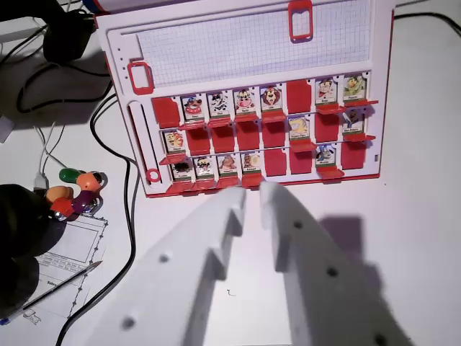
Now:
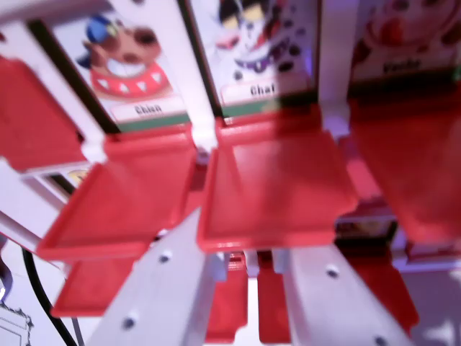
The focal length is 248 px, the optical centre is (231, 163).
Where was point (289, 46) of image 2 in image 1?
[224, 105]
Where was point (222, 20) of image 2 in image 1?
[212, 100]
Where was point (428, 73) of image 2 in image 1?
[250, 112]
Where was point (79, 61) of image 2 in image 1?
[185, 104]
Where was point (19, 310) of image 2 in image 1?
[102, 217]
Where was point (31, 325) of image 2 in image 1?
[106, 224]
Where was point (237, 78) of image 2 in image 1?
[214, 110]
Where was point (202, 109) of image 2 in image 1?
[207, 115]
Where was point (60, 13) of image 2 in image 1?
[186, 96]
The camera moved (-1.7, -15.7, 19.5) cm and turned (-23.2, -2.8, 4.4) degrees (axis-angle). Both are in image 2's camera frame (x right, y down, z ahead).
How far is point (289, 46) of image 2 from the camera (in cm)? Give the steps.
Same point in image 1: (224, 105)
Lens distortion: small
With the camera's turn undone = (224, 105) rotated by (23.2, 2.8, -4.4) degrees = (226, -19)
Shift in y = -19 - 46 = -65 px
Pixels from centre = -19 - 163 = -182 px
Depth = (focal length · move down - pixels from centre · move ahead) / shift = (248 · (-15.7) - (-182) · 19.5) / (-65) = (-3893.6 - (-3549)) / (-65) = -344.6 / (-65) = 5.3 cm
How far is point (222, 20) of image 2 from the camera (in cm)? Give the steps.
Same point in image 1: (212, 100)
Lens distortion: small
With the camera's turn undone = (212, 100) rotated by (23.2, 2.8, -4.4) degrees = (211, -25)
Shift in y = -25 - 20 = -45 px
Pixels from centre = -25 - 163 = -188 px
Depth = (focal length · move down - pixels from centre · move ahead) / shift = (248 · (-15.7) - (-188) · 19.5) / (-45) = (-3893.6 - (-3666)) / (-45) = -227.6 / (-45) = 5.1 cm
